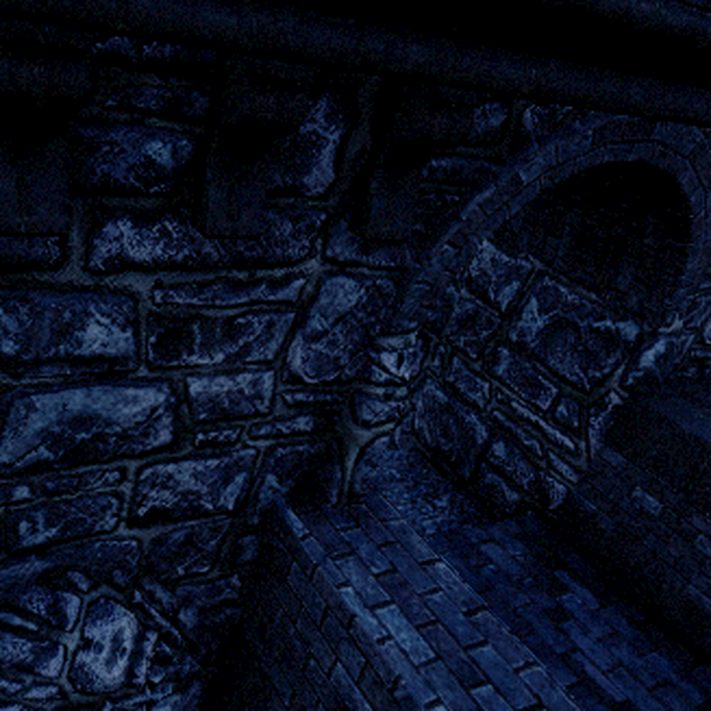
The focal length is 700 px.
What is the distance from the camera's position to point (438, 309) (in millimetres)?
11068

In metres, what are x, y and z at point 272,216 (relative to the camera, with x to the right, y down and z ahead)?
(-0.47, -0.73, 3.85)

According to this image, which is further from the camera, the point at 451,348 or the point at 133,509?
the point at 451,348

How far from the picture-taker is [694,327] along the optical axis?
7.23 m

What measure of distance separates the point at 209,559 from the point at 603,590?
402 cm

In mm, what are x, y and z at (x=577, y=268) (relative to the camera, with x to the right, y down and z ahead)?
(2051, -777, 7296)

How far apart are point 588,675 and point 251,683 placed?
2.80 meters

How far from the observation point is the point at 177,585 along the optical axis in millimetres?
4940

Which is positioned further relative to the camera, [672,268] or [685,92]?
[672,268]

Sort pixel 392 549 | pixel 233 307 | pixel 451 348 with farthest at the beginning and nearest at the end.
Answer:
pixel 451 348
pixel 392 549
pixel 233 307

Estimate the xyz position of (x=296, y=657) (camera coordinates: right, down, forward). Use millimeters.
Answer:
(-438, 2241, 4914)

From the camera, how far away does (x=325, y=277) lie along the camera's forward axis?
4.28m

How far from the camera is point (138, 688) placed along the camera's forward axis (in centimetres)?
466

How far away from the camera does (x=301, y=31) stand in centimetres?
300

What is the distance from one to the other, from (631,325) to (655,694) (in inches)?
126

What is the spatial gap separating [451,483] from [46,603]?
555cm

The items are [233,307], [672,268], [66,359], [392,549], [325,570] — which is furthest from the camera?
[672,268]

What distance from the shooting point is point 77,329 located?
3469 mm

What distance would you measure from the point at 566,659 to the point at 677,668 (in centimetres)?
104

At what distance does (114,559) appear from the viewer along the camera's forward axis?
4434mm

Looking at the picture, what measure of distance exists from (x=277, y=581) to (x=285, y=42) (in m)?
3.64

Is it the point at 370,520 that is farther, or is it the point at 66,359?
the point at 370,520

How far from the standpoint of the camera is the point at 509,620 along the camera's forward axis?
6180 millimetres
